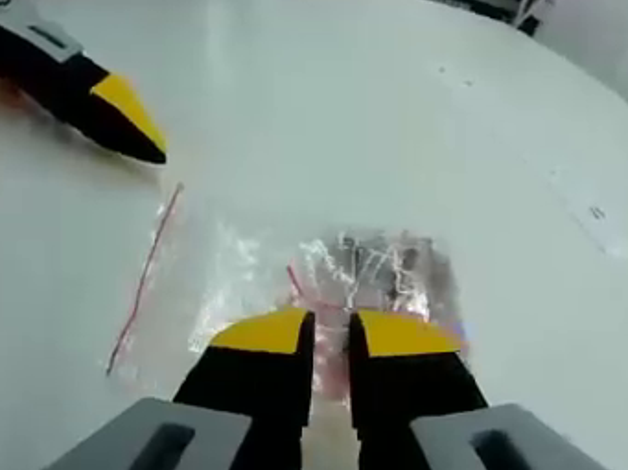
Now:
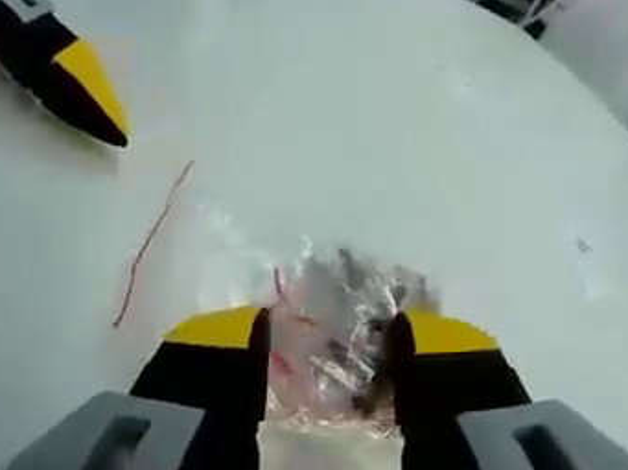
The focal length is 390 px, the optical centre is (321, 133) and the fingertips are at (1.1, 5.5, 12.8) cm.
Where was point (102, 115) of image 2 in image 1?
[142, 137]
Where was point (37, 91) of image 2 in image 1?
[76, 123]
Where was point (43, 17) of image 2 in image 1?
[75, 57]
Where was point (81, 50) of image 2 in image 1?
[115, 83]
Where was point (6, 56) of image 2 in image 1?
[43, 95]
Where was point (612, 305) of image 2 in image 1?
out of view
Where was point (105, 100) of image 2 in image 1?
[144, 124]
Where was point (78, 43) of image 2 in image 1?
[110, 77]
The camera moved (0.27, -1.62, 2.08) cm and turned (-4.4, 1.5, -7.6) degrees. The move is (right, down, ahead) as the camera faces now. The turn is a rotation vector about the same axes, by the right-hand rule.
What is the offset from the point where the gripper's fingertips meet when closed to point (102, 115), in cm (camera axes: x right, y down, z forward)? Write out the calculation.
Match in image 1: (142, 137)
Lens distortion: significant, but it mostly cancels in the depth
With the camera's turn undone = (142, 137) rotated by (4.4, -1.5, 7.6) degrees = (132, 82)
Disparity in y = 82 - 115 = -33 px
Pixels from centre = 82 - 133 = -51 px
Depth = (focal length * move down - pixels from centre * move ahead) / disparity = (390 * (-1.62) - (-51) * 2.08) / (-33) = (-631.8 - (-106.08)) / (-33) = -525.72 / (-33) = 15.9 cm
Right of the camera: about -10.1 cm
Down from the camera: about -0.8 cm
Offset = (right, down, depth) - fingertips = (-10.1, -0.8, 15.9) - (1.1, 5.5, 12.8) = (-11.2, -6.3, 3.1) cm
Between the fingers? no
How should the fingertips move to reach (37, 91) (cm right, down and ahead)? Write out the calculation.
Match in image 1: (76, 123)
Lens distortion: significant, but it mostly cancels in the depth
With the camera's turn undone = (76, 123) rotated by (4.4, -1.5, 7.6) degrees = (65, 59)
Disparity in y = 59 - 91 = -32 px
Pixels from centre = 59 - 133 = -74 px
Depth = (focal length * move down - pixels from centre * move ahead) / disparity = (390 * (-1.62) - (-74) * 2.08) / (-32) = (-631.8 - (-153.92)) / (-32) = -477.88 / (-32) = 14.9 cm
Right of the camera: about -13.5 cm
Down from the camera: about -2.0 cm
Offset = (right, down, depth) - fingertips = (-13.5, -2.0, 14.9) - (1.1, 5.5, 12.8) = (-14.6, -7.5, 2.1) cm
Between the fingers? no
